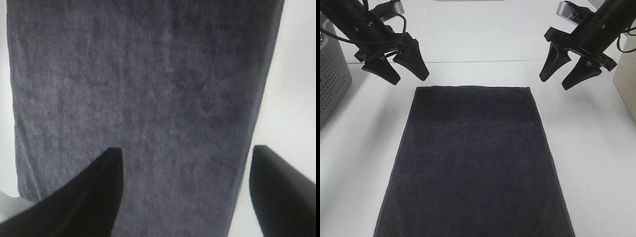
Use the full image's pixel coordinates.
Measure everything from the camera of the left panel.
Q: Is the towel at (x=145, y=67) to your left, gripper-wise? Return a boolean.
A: True
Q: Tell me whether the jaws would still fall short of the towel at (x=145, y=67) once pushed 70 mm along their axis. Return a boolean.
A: True
